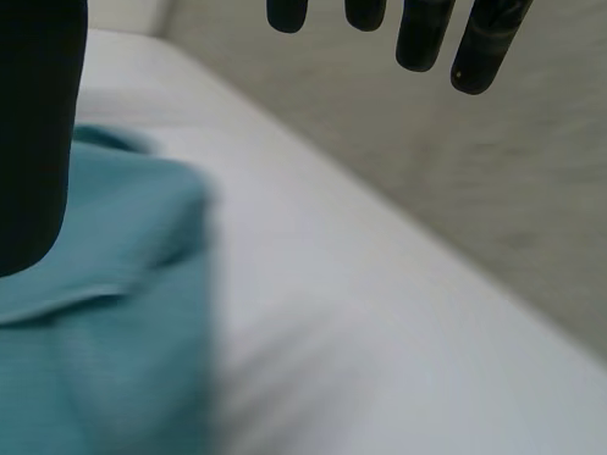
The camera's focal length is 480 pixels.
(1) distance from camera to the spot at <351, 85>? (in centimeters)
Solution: 74.4
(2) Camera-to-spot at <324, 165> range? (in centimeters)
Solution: 79.0
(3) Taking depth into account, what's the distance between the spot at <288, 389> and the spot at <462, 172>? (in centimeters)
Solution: 41.5
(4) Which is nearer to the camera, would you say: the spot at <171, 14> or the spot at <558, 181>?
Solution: spot at <558, 181>
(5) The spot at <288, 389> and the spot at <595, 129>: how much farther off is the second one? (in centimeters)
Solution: 17.0
